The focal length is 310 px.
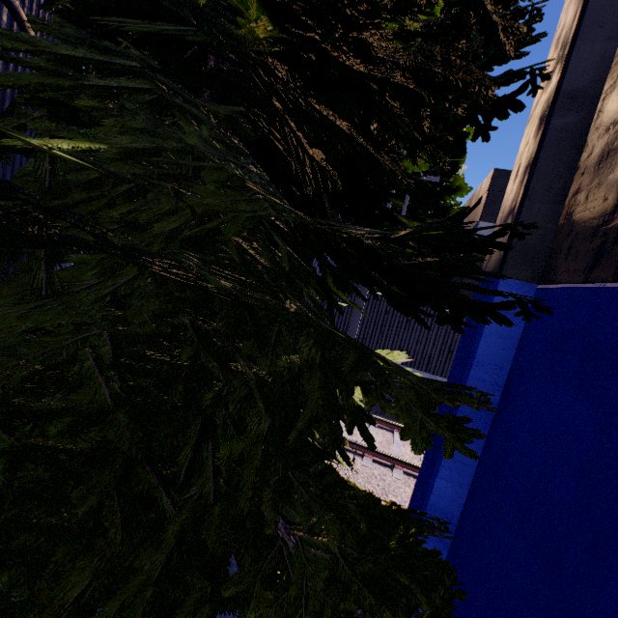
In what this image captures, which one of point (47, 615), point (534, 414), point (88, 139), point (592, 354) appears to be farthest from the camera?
point (534, 414)

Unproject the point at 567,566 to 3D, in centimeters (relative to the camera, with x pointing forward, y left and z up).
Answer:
(232, -194, -194)

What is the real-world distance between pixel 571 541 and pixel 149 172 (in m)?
4.37

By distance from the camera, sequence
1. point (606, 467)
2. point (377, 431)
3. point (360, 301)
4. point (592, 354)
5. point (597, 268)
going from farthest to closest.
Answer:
1. point (377, 431)
2. point (360, 301)
3. point (597, 268)
4. point (592, 354)
5. point (606, 467)

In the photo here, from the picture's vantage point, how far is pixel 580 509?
235 centimetres

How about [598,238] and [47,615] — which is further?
[598,238]

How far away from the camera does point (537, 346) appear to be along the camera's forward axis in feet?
12.0

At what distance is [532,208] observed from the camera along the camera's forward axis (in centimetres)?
406

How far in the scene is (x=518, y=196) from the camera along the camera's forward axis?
14.0 ft

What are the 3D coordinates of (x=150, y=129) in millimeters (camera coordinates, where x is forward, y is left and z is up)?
(1912, 983, 1108)

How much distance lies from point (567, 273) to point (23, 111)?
5346 mm

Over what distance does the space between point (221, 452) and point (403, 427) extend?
4.76 feet

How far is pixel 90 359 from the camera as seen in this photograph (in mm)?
1667

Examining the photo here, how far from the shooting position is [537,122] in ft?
14.2

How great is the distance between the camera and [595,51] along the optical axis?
3.79 m

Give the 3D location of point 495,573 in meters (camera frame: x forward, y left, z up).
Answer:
(3.22, -1.95, -2.76)

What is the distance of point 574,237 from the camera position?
352cm

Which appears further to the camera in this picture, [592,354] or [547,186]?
[547,186]

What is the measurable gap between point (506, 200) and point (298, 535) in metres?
5.22

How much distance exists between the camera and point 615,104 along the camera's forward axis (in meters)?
3.42

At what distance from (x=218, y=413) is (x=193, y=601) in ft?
4.75

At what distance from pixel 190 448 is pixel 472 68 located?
10.4 ft

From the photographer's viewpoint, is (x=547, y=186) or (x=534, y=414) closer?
(x=534, y=414)
